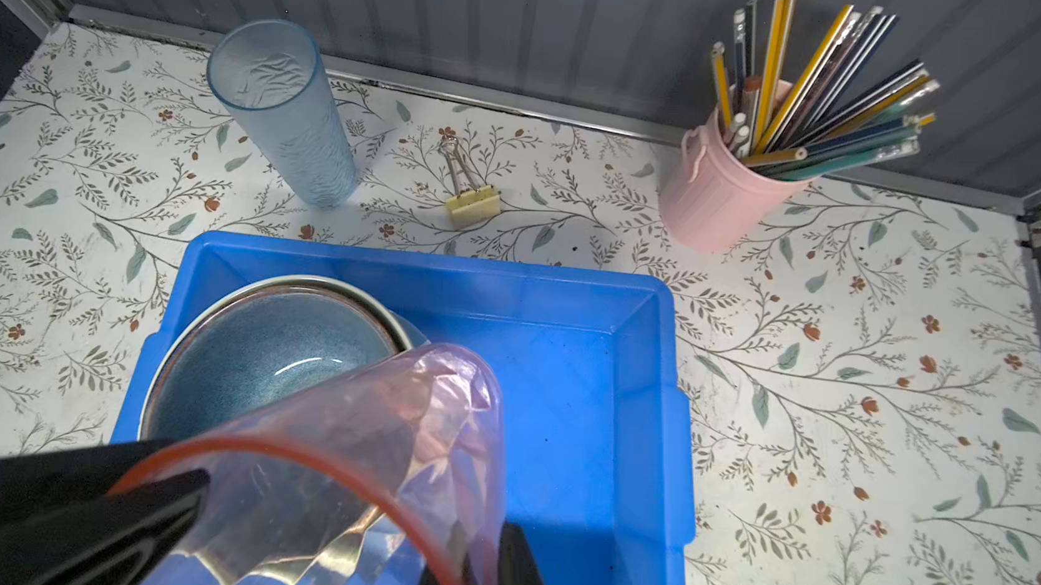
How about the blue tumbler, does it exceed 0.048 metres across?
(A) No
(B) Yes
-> (B) Yes
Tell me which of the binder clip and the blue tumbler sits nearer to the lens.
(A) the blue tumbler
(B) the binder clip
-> (A) the blue tumbler
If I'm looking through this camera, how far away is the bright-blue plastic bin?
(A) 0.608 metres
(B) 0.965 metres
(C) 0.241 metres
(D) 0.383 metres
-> (D) 0.383 metres
